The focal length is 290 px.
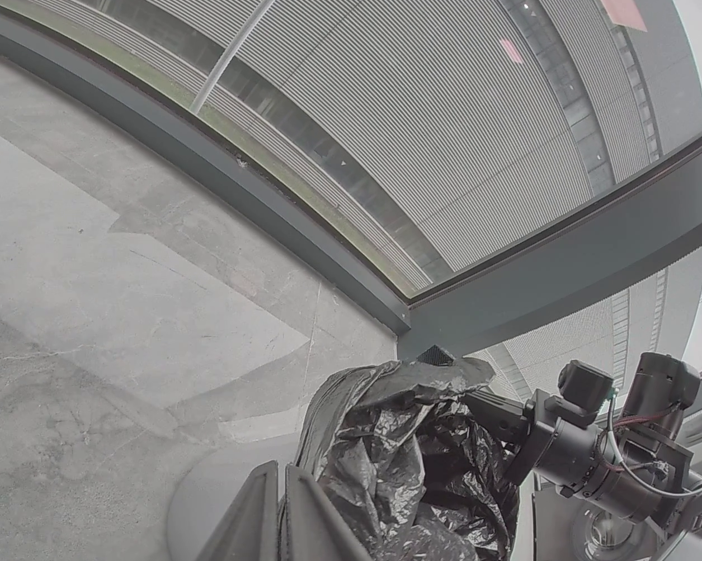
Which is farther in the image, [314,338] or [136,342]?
[314,338]

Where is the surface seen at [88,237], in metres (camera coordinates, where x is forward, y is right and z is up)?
(0.246, -0.298, 0.061)

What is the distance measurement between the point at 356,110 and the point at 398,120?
2.98 inches

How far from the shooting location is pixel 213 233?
404mm

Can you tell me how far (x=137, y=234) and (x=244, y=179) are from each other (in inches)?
8.12

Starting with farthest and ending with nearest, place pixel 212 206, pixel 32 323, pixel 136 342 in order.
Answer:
pixel 212 206
pixel 136 342
pixel 32 323

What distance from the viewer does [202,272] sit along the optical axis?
14.07 inches

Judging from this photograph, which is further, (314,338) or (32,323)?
(314,338)

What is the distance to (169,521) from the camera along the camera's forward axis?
18.6cm

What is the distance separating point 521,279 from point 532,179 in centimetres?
24.4

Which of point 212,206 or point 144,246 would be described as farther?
point 212,206

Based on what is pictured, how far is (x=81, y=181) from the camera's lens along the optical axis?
0.259 metres

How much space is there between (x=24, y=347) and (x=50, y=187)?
0.667 ft

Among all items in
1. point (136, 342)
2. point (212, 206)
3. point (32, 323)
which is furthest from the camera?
point (212, 206)

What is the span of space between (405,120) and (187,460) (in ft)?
2.004

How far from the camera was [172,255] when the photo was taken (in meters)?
0.332

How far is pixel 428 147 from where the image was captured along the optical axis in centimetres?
53.9

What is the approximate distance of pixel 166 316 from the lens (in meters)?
0.290

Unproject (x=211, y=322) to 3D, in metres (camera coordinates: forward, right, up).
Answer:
(0.338, -0.177, -0.052)

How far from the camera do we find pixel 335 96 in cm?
47.3

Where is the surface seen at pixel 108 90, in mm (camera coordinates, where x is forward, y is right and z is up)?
(294, -338, 307)

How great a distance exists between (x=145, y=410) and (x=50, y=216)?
254mm

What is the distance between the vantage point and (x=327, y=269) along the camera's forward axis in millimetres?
563
